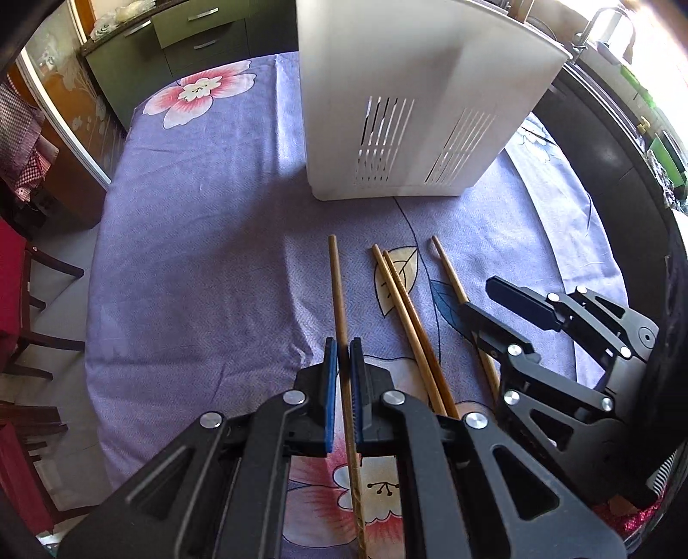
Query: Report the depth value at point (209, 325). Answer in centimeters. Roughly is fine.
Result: Roughly 16 cm from the viewpoint.
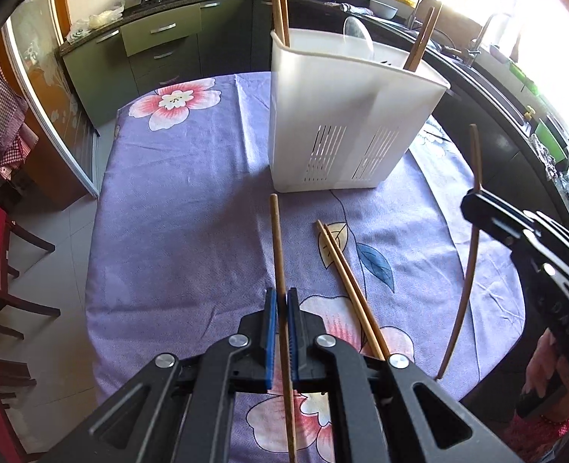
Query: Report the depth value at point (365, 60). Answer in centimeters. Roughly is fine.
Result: Roughly 11 cm from the viewpoint.
